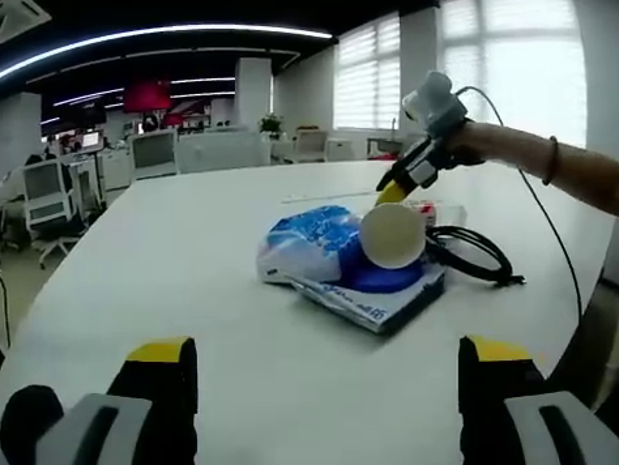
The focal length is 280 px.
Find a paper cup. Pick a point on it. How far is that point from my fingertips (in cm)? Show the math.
Where the fingertips would meet: at (329, 319), depth ≈ 12.4 cm
Paper cup: at (393, 230), depth ≈ 29.6 cm
Forward = object depth - fingertip depth = 29.6 - 12.4 = 17.2 cm
Right of the fingertips ≈ 6.7 cm
Down from the fingertips ≈ -3.1 cm
Straight-line distance = √(forward² + right² + down²) = √(17.2² + 6.7² + (-3.1)²) = 18.7 cm
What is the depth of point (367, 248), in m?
0.30
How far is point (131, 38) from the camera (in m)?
2.97
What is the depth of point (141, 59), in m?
3.85
